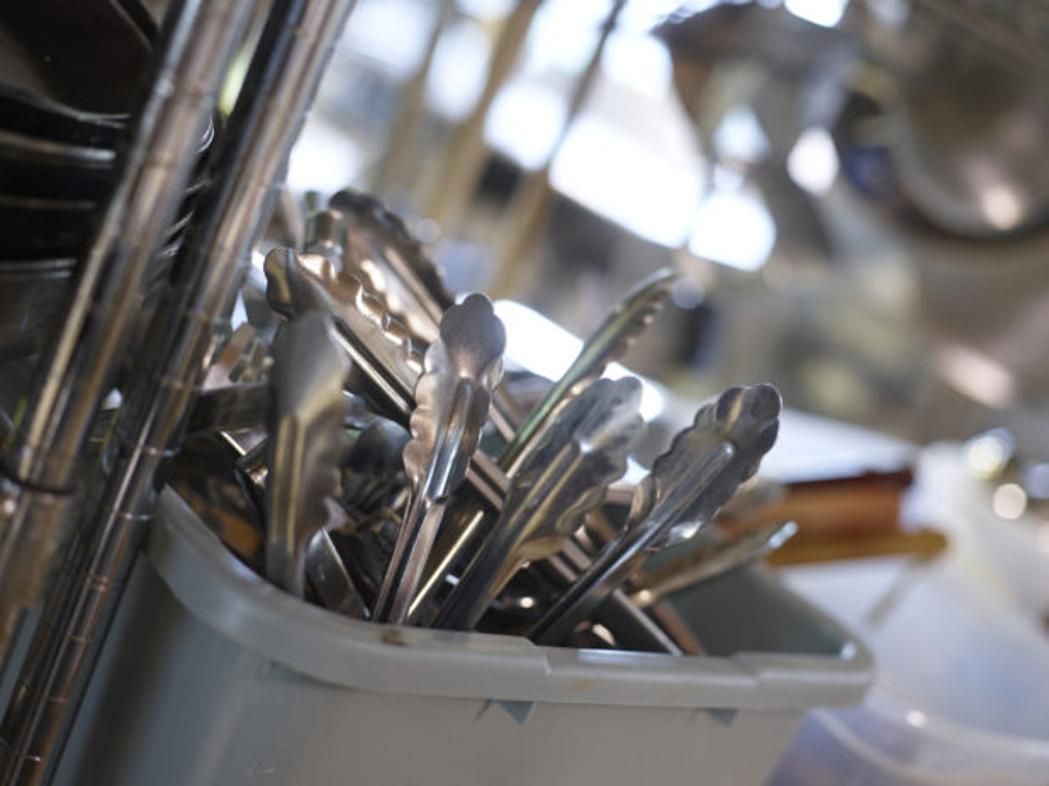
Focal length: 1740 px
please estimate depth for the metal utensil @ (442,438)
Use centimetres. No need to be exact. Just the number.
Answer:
67
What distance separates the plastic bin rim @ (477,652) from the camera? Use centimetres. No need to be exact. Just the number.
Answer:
68
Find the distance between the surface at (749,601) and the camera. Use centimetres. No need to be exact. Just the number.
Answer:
95
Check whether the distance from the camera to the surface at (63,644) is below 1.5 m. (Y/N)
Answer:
Y.
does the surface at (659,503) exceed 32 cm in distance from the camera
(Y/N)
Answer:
Y.
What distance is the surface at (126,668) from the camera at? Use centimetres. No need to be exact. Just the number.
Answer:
69
